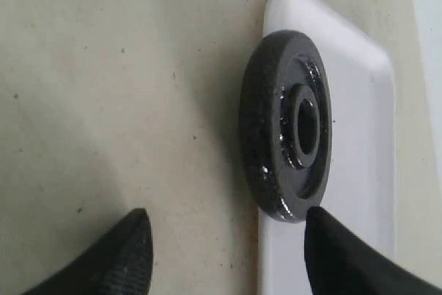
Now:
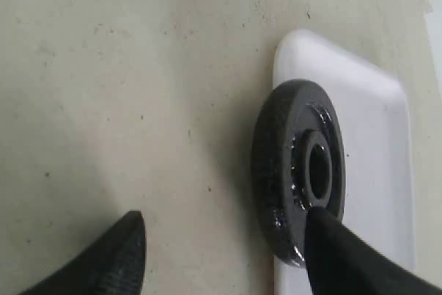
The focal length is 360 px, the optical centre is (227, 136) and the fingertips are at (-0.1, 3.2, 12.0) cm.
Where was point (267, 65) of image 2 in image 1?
[257, 18]
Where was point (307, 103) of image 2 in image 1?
[297, 55]
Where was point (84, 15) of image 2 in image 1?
out of view
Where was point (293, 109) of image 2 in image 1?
[283, 59]
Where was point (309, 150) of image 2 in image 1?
[298, 104]
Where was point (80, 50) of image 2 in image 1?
out of view
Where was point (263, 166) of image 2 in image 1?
[251, 113]
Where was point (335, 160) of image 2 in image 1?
[322, 119]
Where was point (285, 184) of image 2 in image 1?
[273, 131]
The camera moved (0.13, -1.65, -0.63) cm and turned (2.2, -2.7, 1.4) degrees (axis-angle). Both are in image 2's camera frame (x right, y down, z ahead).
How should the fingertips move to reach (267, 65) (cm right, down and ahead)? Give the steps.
In image 1: (257, 18)
Lens distortion: small
Without the rotation = (257, 18) rotated by (-2.2, 2.7, -1.4) degrees = (271, 32)
Disparity in y = 32 - 65 = -33 px
Pixels from centre = 32 - 136 = -104 px
Depth = (focal length * move down - pixels from centre * move ahead) / disparity = (360 * (-1.65) - (-104) * (-0.63)) / (-33) = (-594 - 65.52) / (-33) = -659.52 / (-33) = 20.0 cm
Right of the camera = (x - centre x) * depth / focal length = (267 - 227) * 20.0 / 360 = 2.2 cm
Down from the camera = (y - centre y) * depth / focal length = (65 - 136) * 20.0 / 360 = -3.9 cm
From the fingertips = (right, down, depth) - fingertips = (2.2, -3.9, 20.0) - (-0.1, 3.2, 12.0) = (2.3, -7.1, 8.0) cm
Would the fingertips close on that exact spot? no
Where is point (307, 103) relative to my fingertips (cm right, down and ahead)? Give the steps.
In image 1: (297, 55)
Lens distortion: small
Without the rotation = (297, 55) rotated by (-2.2, 2.7, -1.4) degrees = (312, 67)
Disparity in y = 67 - 103 = -36 px
Pixels from centre = 67 - 136 = -69 px
Depth = (focal length * move down - pixels from centre * move ahead) / disparity = (360 * (-1.65) - (-69) * (-0.63)) / (-36) = (-594 - 43.47) / (-36) = -637.47 / (-36) = 17.7 cm
Right of the camera = (x - centre x) * depth / focal length = (307 - 227) * 17.7 / 360 = 3.9 cm
Down from the camera = (y - centre y) * depth / focal length = (103 - 136) * 17.7 / 360 = -1.6 cm
From the fingertips = (right, down, depth) - fingertips = (3.9, -1.6, 17.7) - (-0.1, 3.2, 12.0) = (4.0, -4.8, 5.7) cm
Would the fingertips close on that exact spot? no
